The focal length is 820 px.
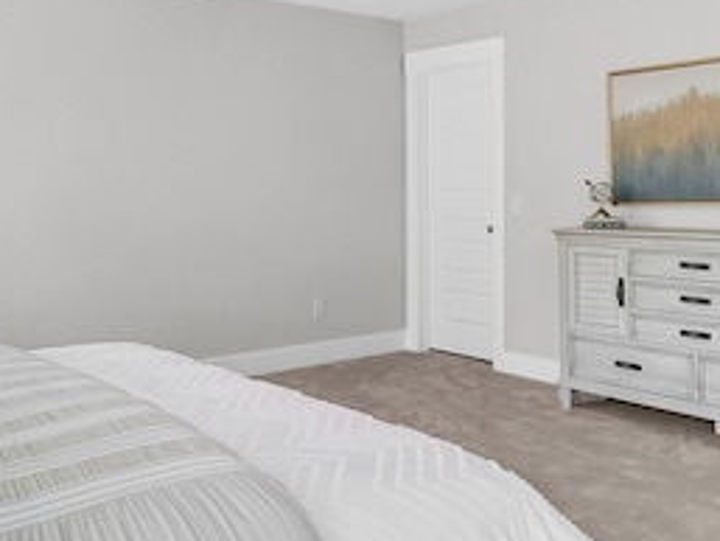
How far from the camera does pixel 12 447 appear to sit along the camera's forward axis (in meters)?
1.54

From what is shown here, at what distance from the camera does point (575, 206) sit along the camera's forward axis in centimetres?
509

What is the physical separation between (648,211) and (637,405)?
1.08 m

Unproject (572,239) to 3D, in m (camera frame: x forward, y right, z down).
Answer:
(4.61, 1.16, -0.18)

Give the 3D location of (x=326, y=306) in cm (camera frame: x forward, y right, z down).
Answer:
(570, -25, 24)

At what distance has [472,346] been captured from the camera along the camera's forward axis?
5.93m

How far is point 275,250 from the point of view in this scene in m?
5.39

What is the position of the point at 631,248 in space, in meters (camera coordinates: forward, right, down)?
(4.36, 1.39, -0.13)

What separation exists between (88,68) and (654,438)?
3.55 m

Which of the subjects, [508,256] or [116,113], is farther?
[508,256]

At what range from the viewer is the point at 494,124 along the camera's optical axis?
553 centimetres

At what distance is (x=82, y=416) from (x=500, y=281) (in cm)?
410

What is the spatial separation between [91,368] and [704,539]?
217 centimetres

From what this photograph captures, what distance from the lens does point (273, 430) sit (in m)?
1.89

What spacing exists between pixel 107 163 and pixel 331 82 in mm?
1742

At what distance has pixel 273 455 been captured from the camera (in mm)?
1720

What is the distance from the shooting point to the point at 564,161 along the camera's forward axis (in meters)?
5.13

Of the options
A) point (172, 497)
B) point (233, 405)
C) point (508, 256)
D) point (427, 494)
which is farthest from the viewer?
point (508, 256)

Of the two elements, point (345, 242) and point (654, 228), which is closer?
point (654, 228)

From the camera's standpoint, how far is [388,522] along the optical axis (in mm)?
1513

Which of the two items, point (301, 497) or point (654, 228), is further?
point (654, 228)

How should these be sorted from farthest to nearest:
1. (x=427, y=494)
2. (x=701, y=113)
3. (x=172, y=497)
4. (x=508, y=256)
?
(x=508, y=256)
(x=701, y=113)
(x=427, y=494)
(x=172, y=497)

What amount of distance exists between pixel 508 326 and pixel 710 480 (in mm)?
2070
